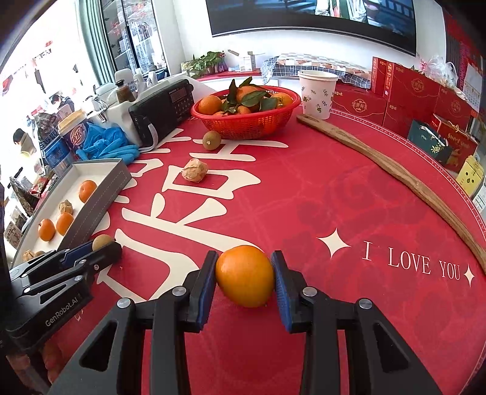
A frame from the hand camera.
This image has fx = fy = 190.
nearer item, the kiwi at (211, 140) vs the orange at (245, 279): The orange.
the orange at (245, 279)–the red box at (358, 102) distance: 1.31 m.
